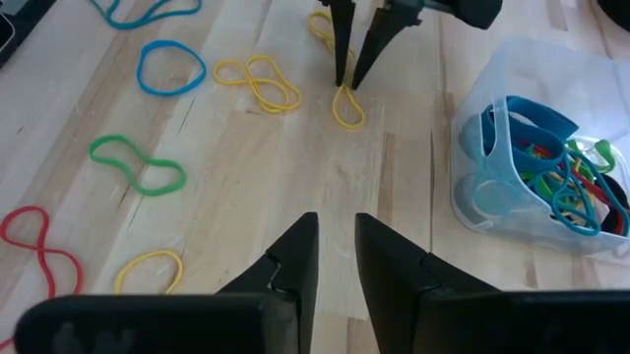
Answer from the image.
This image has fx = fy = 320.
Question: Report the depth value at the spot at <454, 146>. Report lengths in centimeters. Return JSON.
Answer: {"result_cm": 28.7}

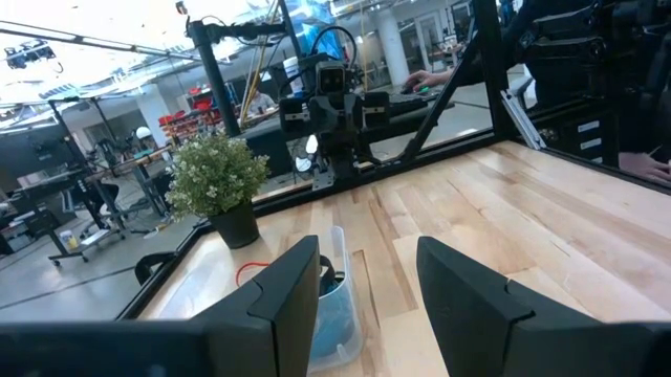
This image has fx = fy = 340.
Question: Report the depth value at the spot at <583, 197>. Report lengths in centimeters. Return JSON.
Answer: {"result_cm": 34.1}

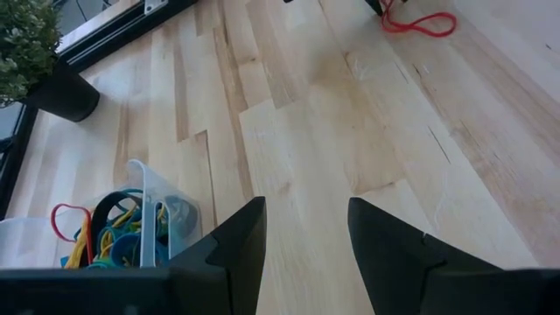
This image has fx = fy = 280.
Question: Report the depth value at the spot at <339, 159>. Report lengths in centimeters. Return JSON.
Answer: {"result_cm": 25.6}

